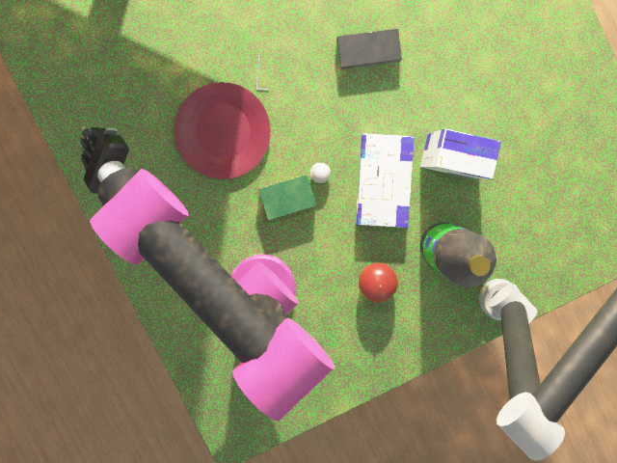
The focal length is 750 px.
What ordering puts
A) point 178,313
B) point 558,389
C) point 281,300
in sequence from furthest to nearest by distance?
point 178,313 → point 281,300 → point 558,389

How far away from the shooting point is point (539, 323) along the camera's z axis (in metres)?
2.372

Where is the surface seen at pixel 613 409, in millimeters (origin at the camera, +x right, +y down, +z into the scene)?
(979, 571, 2396)

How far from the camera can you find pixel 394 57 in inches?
53.89

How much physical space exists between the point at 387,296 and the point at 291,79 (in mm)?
441

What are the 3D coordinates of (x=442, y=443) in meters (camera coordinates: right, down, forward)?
(0.429, 0.679, 2.404)

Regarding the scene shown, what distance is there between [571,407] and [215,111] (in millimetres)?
1623

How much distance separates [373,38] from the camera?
4.481 feet

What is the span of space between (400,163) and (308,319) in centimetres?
34.6

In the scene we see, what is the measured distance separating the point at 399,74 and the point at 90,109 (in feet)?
1.912

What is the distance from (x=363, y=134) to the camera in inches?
54.02

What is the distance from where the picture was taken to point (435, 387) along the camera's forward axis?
94.04 inches

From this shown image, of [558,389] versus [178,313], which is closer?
[558,389]

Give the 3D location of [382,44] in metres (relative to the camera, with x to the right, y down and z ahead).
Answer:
(0.135, -0.340, 1.367)

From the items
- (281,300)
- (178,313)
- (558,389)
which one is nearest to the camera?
(558,389)

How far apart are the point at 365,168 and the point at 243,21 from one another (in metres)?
0.356

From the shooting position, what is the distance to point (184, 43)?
4.589 ft

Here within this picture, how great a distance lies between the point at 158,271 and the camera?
3.535ft

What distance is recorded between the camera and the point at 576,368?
941 mm

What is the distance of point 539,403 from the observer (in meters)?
0.939

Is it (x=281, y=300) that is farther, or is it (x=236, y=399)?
(x=236, y=399)

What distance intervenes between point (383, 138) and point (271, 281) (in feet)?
1.186
